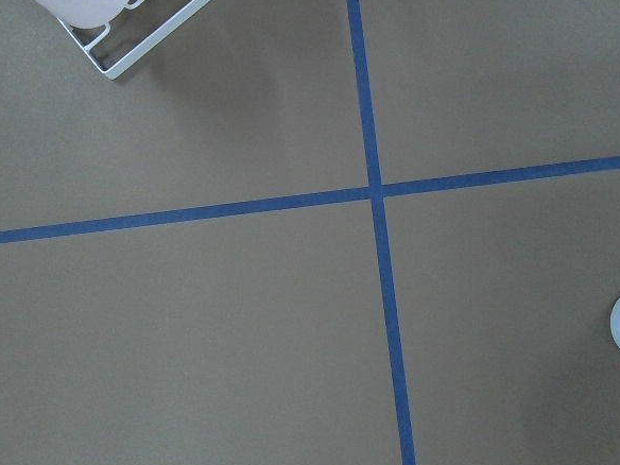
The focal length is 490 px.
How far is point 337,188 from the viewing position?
39.2cm

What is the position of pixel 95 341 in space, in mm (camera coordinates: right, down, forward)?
(-174, 88, 397)

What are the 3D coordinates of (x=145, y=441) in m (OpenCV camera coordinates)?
(-0.131, 0.167, 0.390)

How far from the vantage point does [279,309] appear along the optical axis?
0.389 m

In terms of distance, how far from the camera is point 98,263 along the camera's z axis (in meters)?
0.401

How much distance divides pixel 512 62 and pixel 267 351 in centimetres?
29.7

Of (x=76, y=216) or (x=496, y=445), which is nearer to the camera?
(x=496, y=445)

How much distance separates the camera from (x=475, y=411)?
1.232 ft

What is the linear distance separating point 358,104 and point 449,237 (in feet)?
0.416

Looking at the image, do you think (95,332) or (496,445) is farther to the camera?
(95,332)

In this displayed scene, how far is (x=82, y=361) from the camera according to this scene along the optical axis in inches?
15.64

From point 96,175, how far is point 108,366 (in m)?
0.156

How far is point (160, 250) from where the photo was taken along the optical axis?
0.398 meters

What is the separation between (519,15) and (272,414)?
1.207ft

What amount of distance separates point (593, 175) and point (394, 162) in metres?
0.151

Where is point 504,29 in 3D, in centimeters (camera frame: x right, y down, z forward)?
(15.3, -15.9, 39.0)

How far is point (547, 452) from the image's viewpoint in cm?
37.0

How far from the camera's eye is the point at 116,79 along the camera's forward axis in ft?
1.342

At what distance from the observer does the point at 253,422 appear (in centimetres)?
38.6

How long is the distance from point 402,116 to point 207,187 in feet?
0.543
